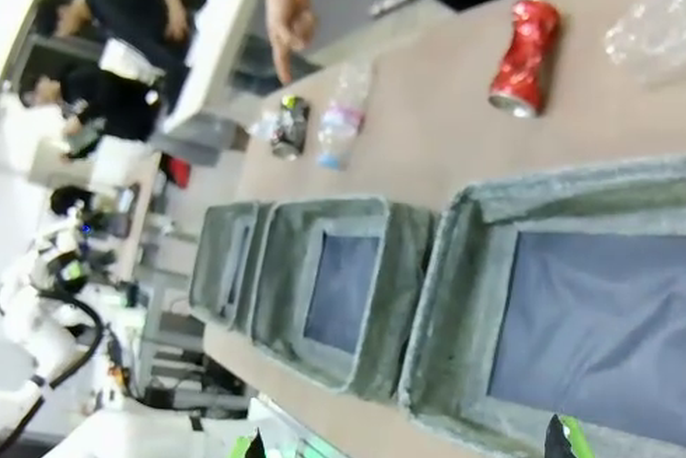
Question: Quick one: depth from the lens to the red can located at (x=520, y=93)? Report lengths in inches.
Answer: 18.0

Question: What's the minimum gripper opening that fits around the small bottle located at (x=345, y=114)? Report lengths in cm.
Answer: 5.7

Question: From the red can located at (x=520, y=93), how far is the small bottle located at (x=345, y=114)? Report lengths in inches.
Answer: 13.5

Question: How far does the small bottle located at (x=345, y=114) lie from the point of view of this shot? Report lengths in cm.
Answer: 72.8

